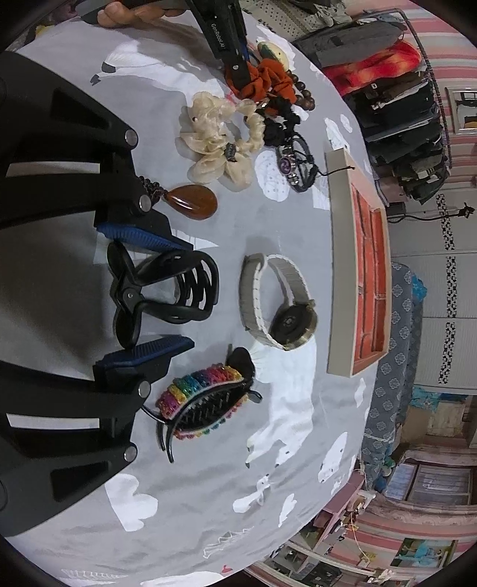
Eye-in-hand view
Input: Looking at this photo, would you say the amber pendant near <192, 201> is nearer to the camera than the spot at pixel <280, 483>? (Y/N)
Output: Y.
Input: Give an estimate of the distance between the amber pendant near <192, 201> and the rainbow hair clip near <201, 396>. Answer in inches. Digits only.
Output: 4.8
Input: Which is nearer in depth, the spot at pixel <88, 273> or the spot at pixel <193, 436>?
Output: spot at pixel <88, 273>
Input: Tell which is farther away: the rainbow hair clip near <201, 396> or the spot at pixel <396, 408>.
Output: spot at pixel <396, 408>
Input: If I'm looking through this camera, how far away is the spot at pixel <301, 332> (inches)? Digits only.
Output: 6.8
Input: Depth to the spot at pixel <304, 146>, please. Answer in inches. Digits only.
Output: 8.6
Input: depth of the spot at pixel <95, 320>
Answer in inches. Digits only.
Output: 4.0
